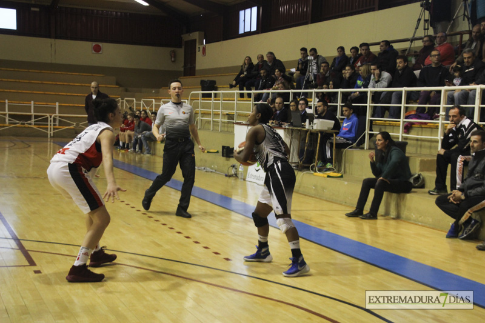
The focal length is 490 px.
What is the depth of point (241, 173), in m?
11.078
